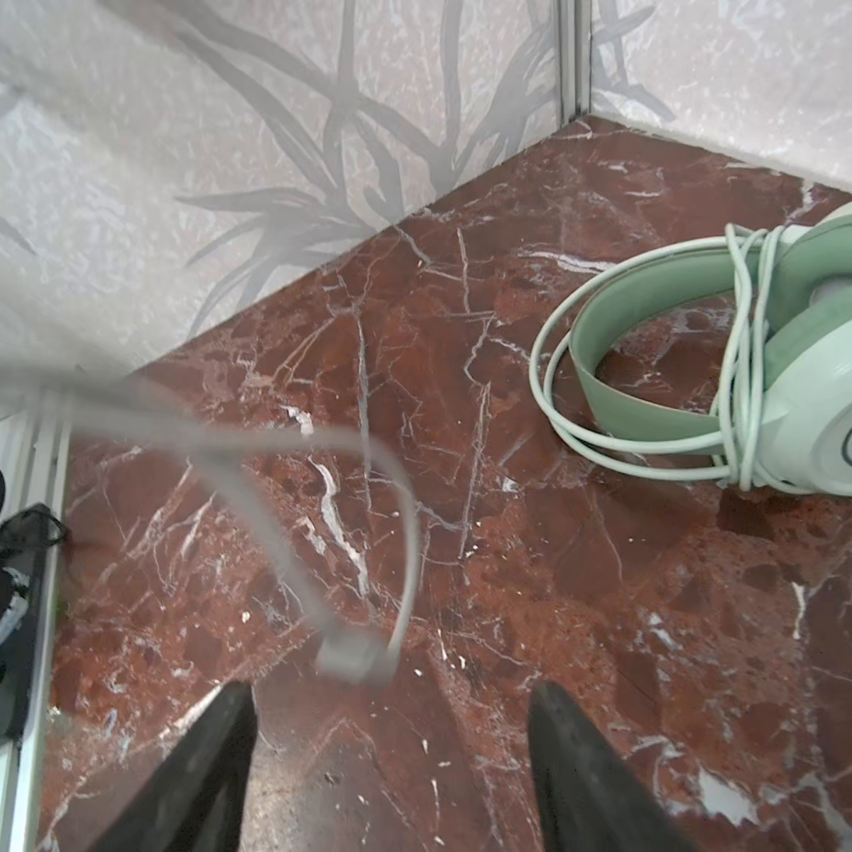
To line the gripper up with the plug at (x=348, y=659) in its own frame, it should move 19 mm left and 155 mm down.
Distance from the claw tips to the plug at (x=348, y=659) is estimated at 207 mm.
